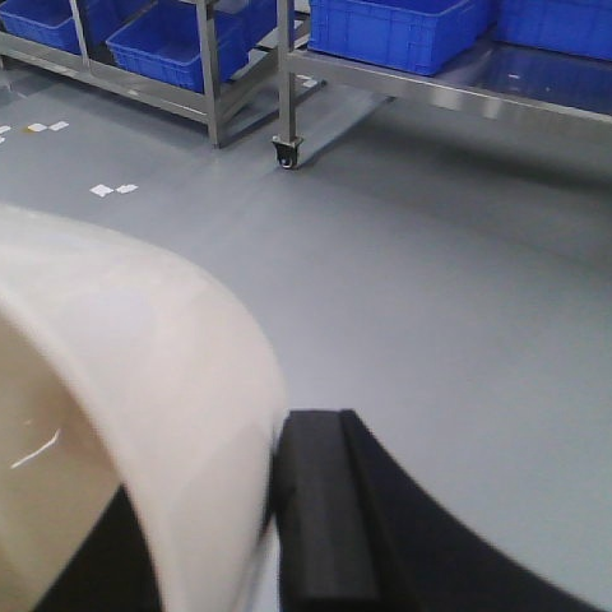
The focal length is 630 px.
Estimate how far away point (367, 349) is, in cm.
141.9
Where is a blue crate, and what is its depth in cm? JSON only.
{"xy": [403, 35], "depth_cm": 164.2}
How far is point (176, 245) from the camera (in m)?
1.751
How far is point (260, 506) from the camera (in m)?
0.111
